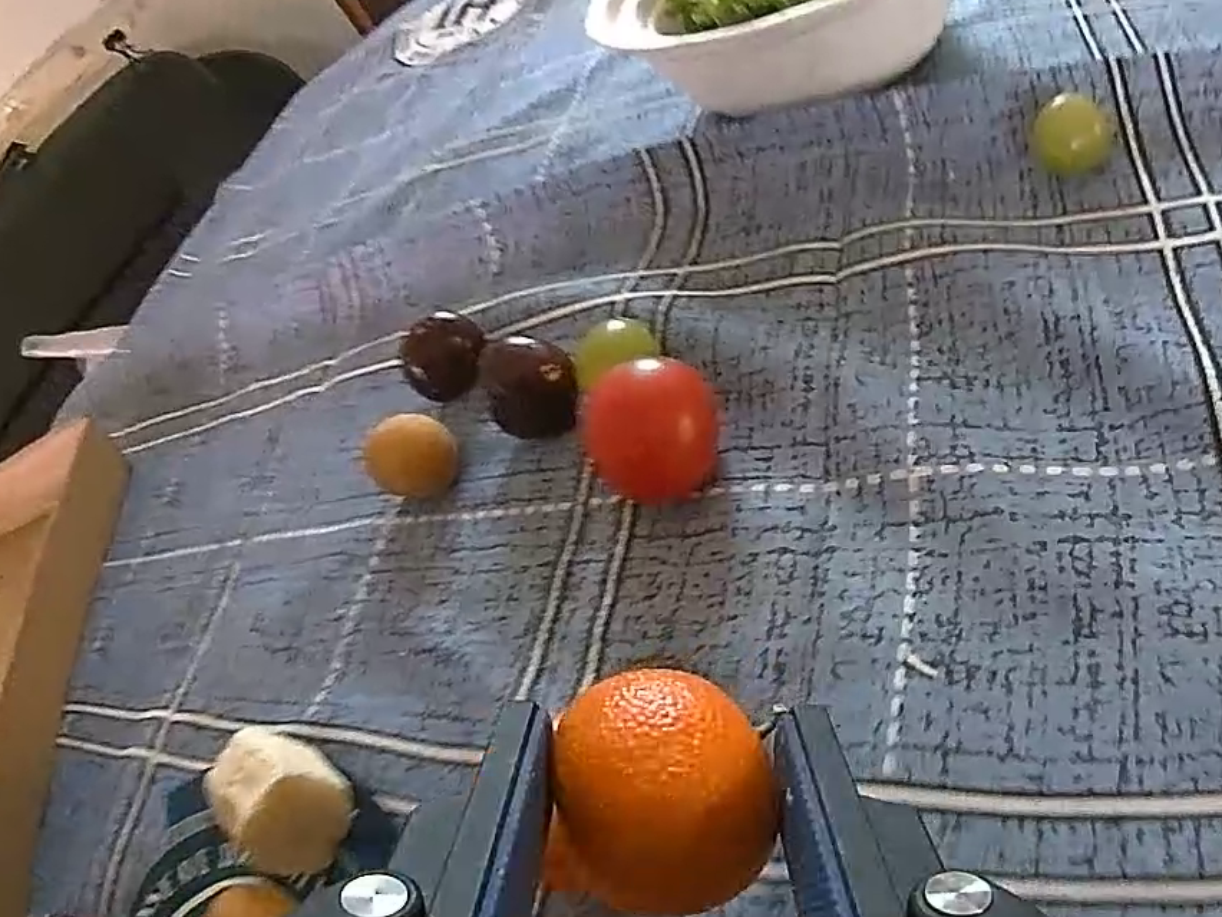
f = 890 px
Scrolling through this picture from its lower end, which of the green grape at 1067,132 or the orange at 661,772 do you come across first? The orange.
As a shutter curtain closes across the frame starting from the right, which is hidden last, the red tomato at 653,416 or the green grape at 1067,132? The red tomato.
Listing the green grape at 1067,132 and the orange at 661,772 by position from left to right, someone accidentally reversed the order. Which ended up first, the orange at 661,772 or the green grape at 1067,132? The green grape.
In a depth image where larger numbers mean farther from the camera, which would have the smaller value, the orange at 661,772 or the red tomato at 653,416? The orange.
